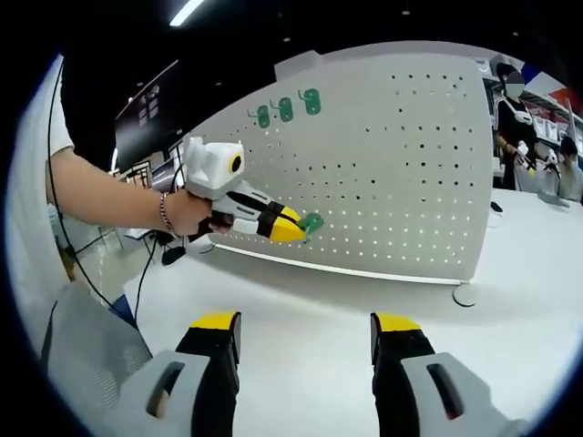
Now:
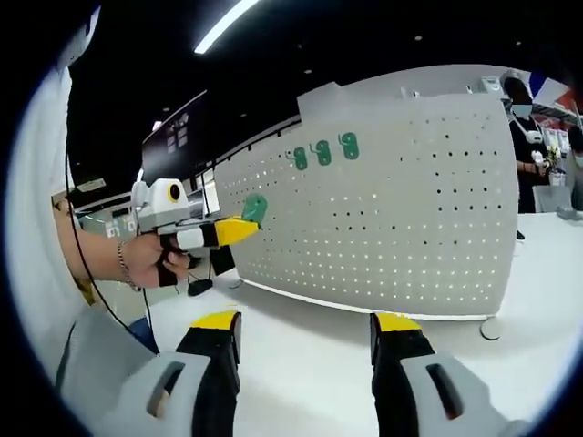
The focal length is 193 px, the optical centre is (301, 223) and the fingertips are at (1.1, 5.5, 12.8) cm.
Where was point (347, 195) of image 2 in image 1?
[317, 150]
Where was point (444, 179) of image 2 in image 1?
[415, 137]
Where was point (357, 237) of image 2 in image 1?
[330, 192]
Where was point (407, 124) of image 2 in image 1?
[377, 80]
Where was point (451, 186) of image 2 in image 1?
[423, 143]
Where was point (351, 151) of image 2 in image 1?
[313, 106]
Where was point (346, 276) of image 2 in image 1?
[321, 234]
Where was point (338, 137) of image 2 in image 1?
[299, 93]
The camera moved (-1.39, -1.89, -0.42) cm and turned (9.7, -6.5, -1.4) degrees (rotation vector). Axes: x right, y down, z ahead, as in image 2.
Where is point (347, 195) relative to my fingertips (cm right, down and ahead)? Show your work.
In image 1: (317, 150)
Lens distortion: too large to triangulate
Depth ≈ 31.7 cm
Right of the camera ≈ 7.7 cm
Down from the camera ≈ -4.8 cm
Offset = (right, down, depth) - fingertips = (7.7, -4.8, 31.7) - (1.1, 5.5, 12.8) = (6.6, -10.3, 18.9) cm
Between the fingers? no
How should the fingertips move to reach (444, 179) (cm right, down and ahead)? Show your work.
In image 1: (415, 137)
Lens distortion: too large to triangulate
Depth ≈ 21.5 cm
Right of the camera ≈ 20.5 cm
Down from the camera ≈ -6.3 cm
Offset = (right, down, depth) - fingertips = (20.5, -6.3, 21.5) - (1.1, 5.5, 12.8) = (19.4, -11.8, 8.7) cm
Between the fingers? no
